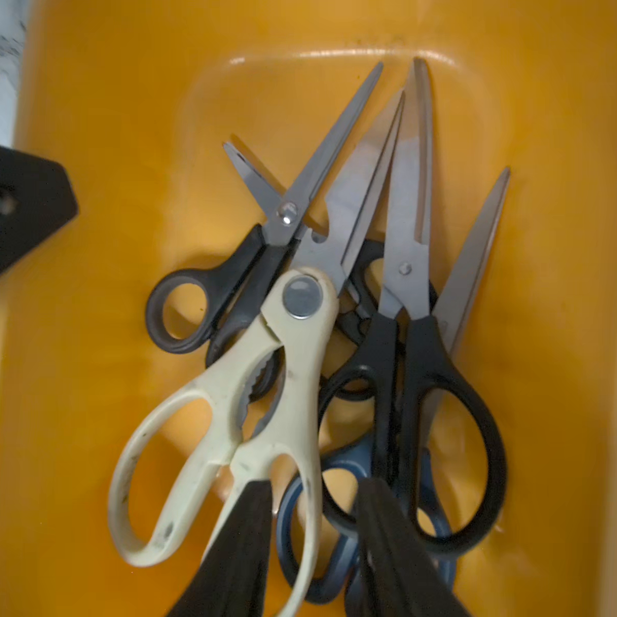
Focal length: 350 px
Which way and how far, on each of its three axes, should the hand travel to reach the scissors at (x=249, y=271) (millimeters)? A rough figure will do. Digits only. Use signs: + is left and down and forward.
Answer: [23, -37, 69]
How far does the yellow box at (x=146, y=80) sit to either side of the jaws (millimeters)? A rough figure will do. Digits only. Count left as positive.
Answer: 66
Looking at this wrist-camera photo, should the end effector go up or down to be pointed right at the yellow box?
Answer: up
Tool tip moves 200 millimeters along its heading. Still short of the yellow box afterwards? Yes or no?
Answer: no
